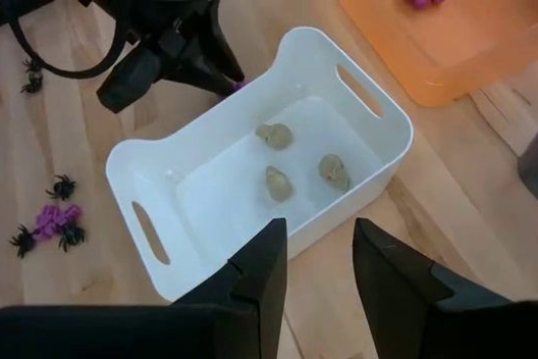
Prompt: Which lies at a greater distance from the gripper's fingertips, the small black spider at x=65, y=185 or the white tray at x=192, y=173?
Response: small black spider

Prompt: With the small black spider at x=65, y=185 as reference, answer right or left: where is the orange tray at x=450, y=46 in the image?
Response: right

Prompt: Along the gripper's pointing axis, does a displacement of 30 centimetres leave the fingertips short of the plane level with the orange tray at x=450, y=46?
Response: nope

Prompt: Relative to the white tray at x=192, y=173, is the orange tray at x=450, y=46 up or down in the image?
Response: up

